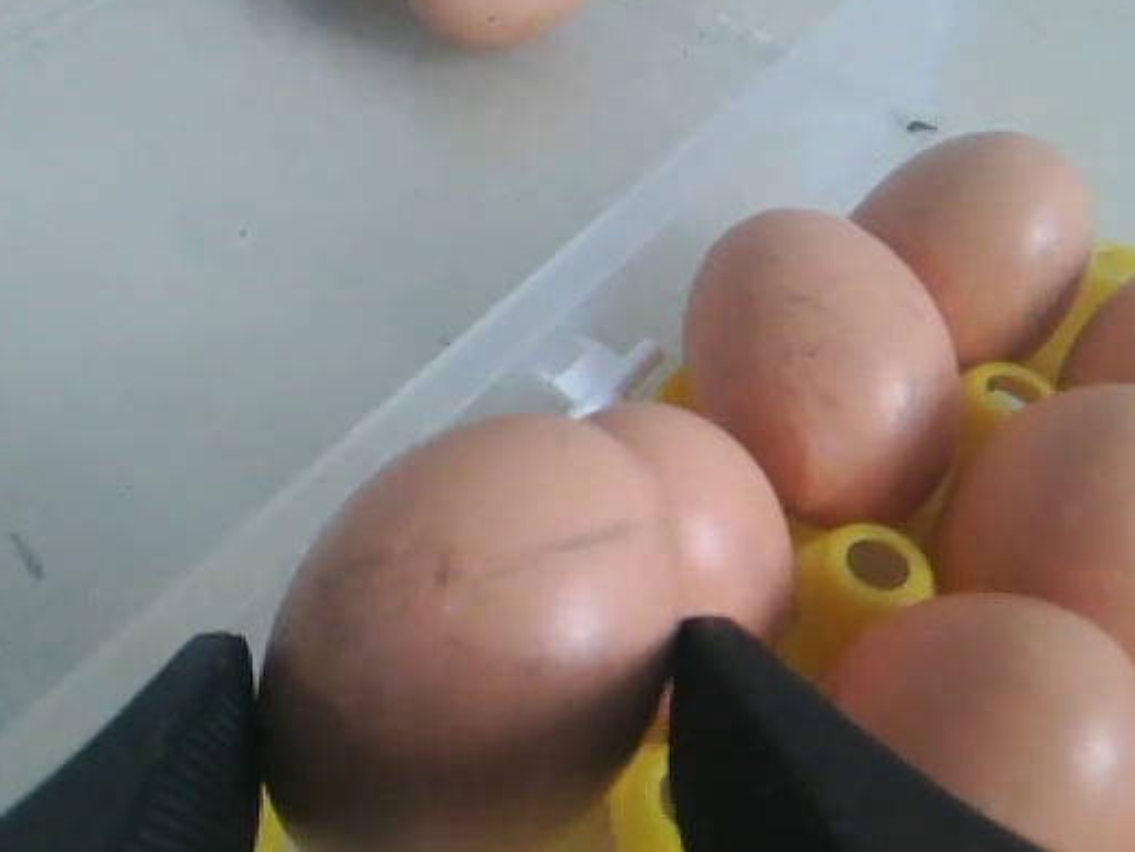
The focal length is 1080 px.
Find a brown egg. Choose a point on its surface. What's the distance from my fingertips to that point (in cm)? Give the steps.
Where the fingertips would meet: pixel (461, 708), depth: about 12.0 cm
Brown egg: pixel (989, 211), depth: about 18.7 cm
Forward = object depth - fingertip depth = 18.7 - 12.0 = 6.7 cm
Right of the fingertips: about 9.1 cm
Down from the fingertips: about -6.7 cm
Total distance = sqrt(forward^2 + right^2 + down^2) = sqrt(6.7^2 + 9.1^2 + (-6.7)^2) = 13.1 cm
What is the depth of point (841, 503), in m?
0.170
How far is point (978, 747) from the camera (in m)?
0.123
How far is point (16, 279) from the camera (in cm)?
27.0
